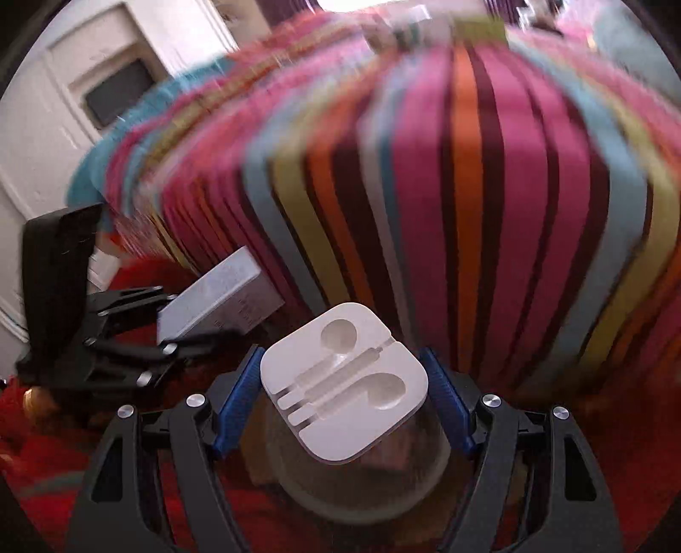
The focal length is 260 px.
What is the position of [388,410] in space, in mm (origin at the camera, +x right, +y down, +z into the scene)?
(17, 46, 86)

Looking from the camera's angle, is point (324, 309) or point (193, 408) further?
point (324, 309)

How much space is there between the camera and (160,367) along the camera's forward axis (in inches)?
4.79

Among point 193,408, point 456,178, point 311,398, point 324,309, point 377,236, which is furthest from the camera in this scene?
point 324,309

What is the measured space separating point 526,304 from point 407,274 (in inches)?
3.66

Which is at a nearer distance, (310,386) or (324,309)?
(310,386)

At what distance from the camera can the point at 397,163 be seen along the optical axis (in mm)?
124

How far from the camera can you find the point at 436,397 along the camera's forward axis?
0.092 meters

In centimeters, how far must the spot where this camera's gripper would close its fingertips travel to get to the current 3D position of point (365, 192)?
9.2

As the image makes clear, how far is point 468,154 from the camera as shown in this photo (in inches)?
4.05

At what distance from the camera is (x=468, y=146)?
100 mm

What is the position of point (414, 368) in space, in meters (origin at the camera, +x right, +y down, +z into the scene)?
(0.029, 0.034, 0.098)

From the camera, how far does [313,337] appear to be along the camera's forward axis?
0.104 m

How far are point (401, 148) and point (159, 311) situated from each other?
0.200m

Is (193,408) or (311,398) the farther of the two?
(311,398)

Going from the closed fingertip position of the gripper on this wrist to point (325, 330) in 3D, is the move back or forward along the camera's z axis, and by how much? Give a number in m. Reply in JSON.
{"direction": "back", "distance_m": 0.022}

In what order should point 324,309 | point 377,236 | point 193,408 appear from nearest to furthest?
1. point 193,408
2. point 377,236
3. point 324,309

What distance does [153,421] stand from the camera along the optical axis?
0.065 m

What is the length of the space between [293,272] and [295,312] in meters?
0.105

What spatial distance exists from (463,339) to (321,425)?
7.34 inches

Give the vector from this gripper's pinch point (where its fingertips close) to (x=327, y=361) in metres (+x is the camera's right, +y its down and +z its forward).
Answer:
(-0.007, -0.006, -0.032)

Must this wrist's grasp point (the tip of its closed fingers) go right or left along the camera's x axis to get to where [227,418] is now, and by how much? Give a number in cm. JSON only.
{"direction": "left", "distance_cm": 3.9}

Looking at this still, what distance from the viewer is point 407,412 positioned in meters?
0.085

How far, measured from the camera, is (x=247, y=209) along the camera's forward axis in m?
0.206

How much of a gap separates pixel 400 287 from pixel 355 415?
0.131 m

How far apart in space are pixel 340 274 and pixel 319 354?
0.130 metres

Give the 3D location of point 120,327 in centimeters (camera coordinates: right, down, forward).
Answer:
(-16.1, 3.2, 13.8)
